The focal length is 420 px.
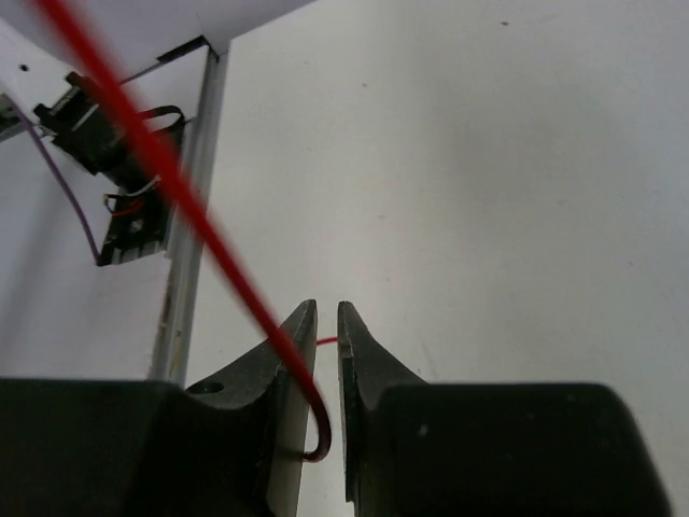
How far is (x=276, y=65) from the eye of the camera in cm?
60.2

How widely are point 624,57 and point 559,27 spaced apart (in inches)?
3.24

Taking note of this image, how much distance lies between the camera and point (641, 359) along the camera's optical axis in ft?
0.861

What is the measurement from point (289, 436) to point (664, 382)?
26.8 cm

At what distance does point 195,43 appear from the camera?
2.393ft

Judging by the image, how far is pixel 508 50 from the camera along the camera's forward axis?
1.450ft

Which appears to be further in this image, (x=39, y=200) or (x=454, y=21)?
(x=39, y=200)

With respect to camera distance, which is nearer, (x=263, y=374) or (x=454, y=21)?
(x=263, y=374)

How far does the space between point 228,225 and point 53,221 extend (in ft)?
1.127

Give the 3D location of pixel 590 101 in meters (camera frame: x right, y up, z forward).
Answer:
(0.219, 0.145, 0.371)

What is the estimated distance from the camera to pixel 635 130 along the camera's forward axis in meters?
0.341

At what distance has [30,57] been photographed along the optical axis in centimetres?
40.8

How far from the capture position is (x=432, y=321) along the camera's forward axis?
32.6cm

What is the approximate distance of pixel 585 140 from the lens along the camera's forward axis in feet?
1.161

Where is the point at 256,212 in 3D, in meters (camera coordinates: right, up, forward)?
(-0.096, 0.057, 0.461)

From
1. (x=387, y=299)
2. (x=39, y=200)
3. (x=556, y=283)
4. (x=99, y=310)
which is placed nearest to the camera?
(x=556, y=283)

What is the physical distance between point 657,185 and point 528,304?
0.440 feet
